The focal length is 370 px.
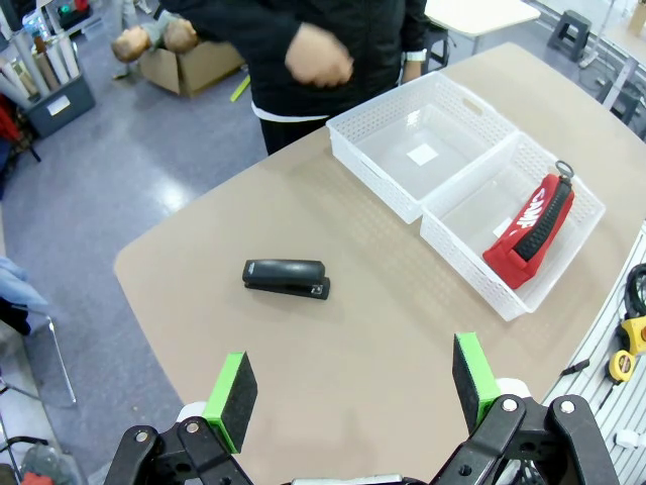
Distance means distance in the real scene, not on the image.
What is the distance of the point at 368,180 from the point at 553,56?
3.173 metres

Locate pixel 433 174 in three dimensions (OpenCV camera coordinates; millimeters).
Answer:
(194, -132, 621)

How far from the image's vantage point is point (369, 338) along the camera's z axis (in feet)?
1.582

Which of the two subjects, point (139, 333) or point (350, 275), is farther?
point (139, 333)

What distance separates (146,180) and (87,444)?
1380mm

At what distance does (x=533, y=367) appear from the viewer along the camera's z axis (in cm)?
45.3

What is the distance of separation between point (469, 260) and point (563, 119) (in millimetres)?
568

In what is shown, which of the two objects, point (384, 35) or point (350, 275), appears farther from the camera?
point (384, 35)

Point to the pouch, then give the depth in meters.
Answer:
(531, 228), 0.448 meters

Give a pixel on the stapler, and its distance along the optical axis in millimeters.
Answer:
(285, 279), 474 millimeters

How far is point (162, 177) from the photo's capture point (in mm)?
1842

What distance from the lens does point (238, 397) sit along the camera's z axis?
11.8 cm

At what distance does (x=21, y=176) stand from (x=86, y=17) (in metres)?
2.307

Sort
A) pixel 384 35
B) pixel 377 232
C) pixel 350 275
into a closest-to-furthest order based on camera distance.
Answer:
pixel 350 275, pixel 377 232, pixel 384 35

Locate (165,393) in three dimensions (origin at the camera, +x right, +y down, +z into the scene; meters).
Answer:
(-0.635, 0.577, 1.294)

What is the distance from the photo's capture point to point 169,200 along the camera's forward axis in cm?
176.4

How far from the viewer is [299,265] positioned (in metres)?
0.472

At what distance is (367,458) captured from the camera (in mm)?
405

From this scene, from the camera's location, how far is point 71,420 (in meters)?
1.197
